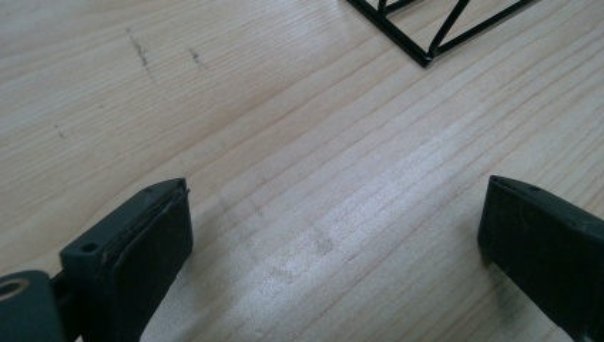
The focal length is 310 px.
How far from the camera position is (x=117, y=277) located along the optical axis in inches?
2.30

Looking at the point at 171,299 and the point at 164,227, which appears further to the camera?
the point at 171,299

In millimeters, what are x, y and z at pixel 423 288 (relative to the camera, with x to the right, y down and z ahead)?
(38, 37, 97)

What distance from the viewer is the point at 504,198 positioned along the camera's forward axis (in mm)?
78

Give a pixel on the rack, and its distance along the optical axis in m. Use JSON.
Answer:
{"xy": [428, 57], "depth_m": 0.131}

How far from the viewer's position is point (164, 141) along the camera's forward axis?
0.13 meters

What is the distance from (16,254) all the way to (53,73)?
8.5cm

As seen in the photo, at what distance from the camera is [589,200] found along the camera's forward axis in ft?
0.34

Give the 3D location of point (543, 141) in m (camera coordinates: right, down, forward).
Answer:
(0.090, -0.011, 0.115)

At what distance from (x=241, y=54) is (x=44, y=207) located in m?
0.10

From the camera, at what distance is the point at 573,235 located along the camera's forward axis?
60mm

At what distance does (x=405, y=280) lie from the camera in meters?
0.10

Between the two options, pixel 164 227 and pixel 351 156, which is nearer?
pixel 164 227

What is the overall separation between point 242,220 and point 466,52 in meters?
0.12

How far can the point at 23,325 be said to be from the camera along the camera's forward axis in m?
0.04

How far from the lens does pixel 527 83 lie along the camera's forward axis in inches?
4.97

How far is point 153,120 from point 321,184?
0.08 meters

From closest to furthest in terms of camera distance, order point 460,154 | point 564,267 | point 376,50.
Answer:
1. point 564,267
2. point 460,154
3. point 376,50
